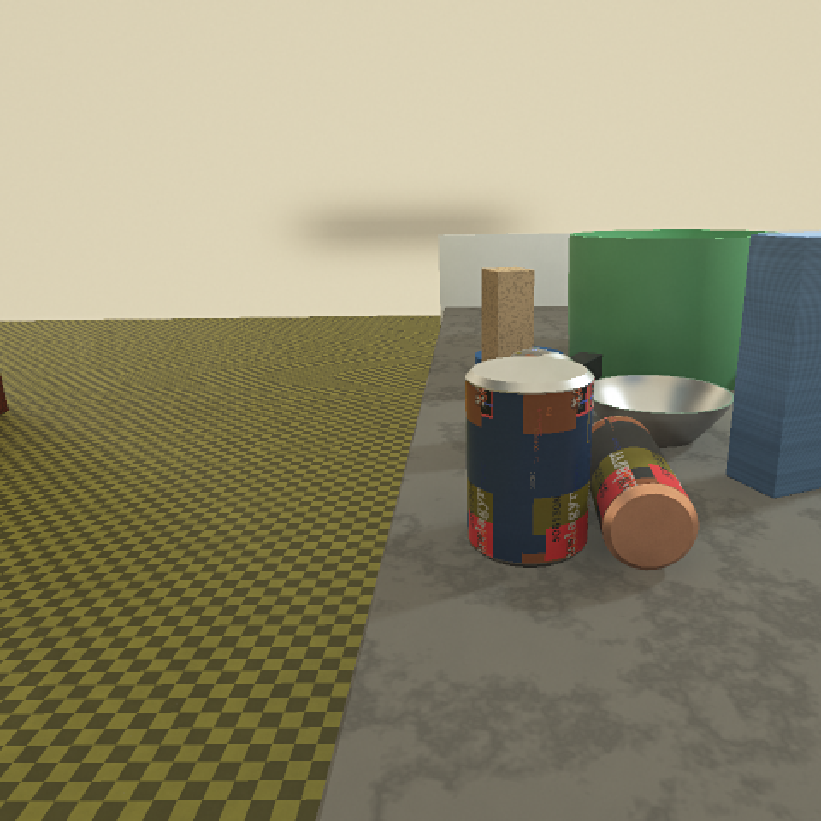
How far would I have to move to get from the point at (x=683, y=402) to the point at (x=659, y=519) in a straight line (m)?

0.293

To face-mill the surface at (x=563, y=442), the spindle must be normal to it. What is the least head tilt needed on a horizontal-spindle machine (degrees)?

0

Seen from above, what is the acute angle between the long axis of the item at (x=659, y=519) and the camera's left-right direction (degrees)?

82

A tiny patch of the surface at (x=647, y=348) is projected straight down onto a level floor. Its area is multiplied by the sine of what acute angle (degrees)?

3

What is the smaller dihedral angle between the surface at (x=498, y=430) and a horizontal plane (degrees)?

90

